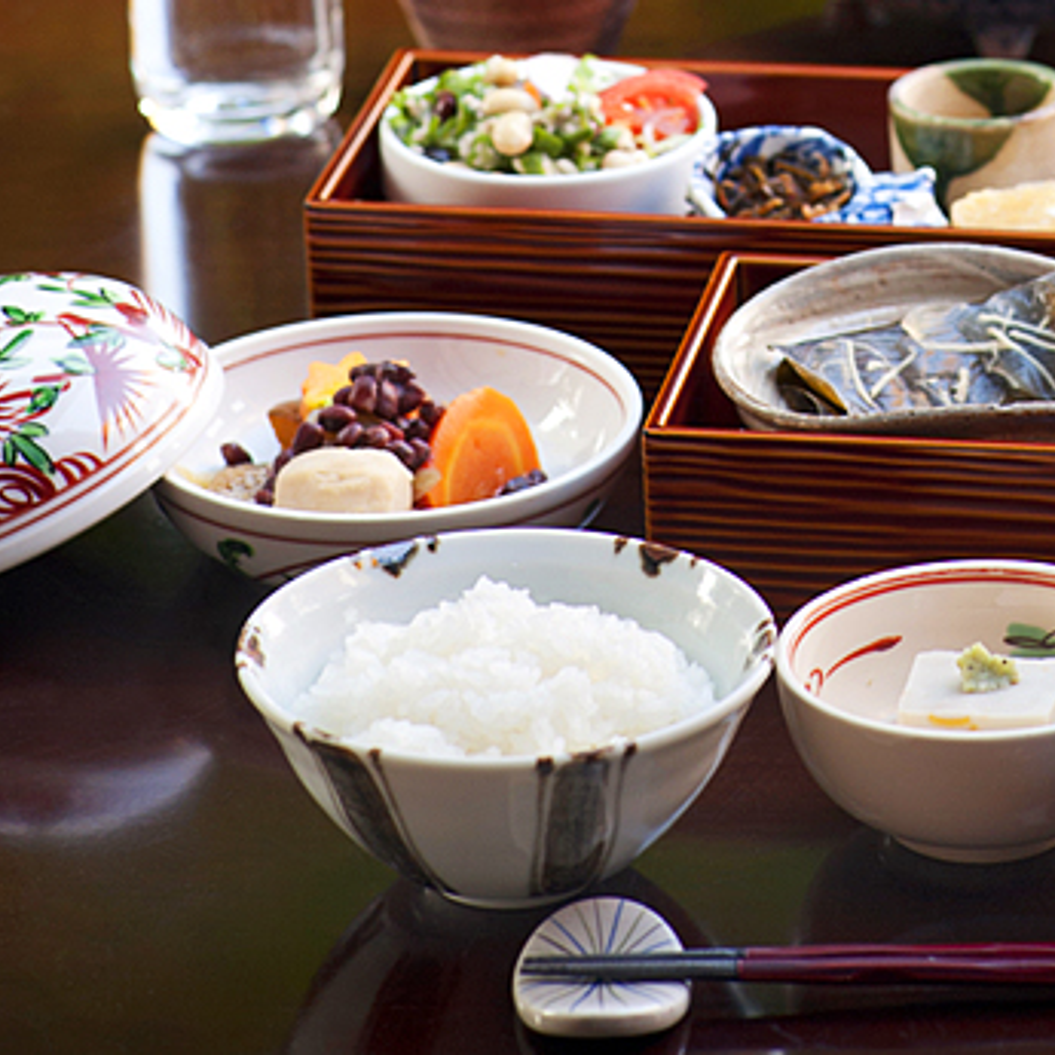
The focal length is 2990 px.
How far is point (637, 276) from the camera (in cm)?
90.5
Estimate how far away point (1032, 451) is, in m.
0.76
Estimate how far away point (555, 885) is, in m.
0.68
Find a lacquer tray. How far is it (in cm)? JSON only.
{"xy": [973, 484], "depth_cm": 76.5}
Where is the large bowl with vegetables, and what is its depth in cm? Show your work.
Location: (396, 435)
Endpoints: (157, 484), (640, 399)
Apparent size = sqrt((640 - 157)**2 + (484 - 399)**2) = 490 px
True size ~ 13.5 cm
Distance = focal length * true size / apparent size = 2990 * 13.5 / 490 = 82.4 cm
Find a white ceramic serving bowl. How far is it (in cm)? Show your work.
Location: (509, 793)
Endpoints: (270, 726), (753, 695)
Apparent size = sqrt((753 - 270)**2 + (726 - 695)**2) = 484 px
True size ~ 10.8 cm
Distance = focal length * true size / apparent size = 2990 * 10.8 / 484 = 66.7 cm
